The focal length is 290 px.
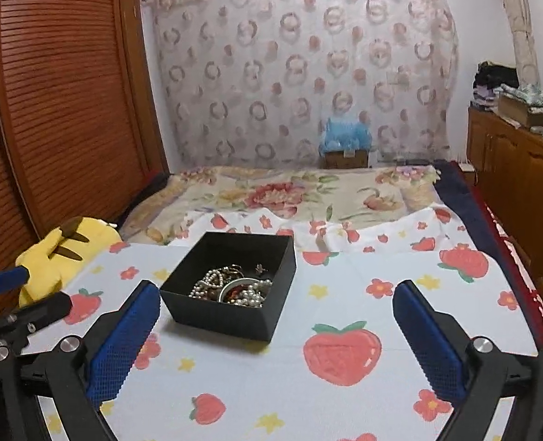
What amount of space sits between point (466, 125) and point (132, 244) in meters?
2.293

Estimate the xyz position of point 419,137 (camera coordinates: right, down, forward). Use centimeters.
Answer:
(110.0, -60.6, 185.9)

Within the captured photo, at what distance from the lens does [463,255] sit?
0.345 m

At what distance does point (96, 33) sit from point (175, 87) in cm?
121.9

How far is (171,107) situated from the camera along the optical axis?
85.86 inches

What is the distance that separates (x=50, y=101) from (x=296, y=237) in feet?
3.366

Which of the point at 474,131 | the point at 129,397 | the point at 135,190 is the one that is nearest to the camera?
the point at 129,397

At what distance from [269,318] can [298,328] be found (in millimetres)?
40

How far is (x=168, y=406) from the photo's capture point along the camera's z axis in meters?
0.229

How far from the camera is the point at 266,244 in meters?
0.377

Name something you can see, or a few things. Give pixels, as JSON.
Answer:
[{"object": "wooden wardrobe", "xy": [21, 100]}]

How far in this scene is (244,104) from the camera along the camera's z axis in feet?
6.768

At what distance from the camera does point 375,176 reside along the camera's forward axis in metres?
1.299

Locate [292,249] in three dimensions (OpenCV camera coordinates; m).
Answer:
(0.027, 0.038, 0.366)

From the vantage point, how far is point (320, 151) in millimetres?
2119

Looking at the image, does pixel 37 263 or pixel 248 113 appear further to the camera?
pixel 248 113

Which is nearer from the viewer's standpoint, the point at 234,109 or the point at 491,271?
the point at 491,271

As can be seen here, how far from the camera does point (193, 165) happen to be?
241.9cm
